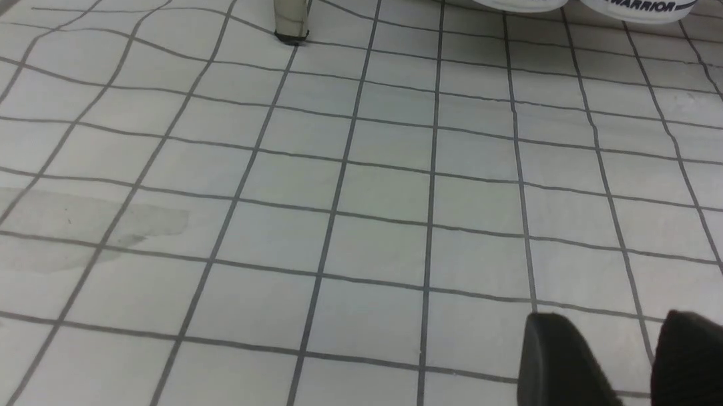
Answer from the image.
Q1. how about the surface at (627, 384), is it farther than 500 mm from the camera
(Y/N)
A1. N

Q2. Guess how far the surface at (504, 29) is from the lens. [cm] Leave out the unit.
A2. 44.2

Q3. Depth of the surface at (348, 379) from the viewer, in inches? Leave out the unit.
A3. 9.1

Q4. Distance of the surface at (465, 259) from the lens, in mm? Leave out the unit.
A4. 279

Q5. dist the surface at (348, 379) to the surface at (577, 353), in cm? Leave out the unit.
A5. 14.7

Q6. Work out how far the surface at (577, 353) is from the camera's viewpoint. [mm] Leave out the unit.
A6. 98

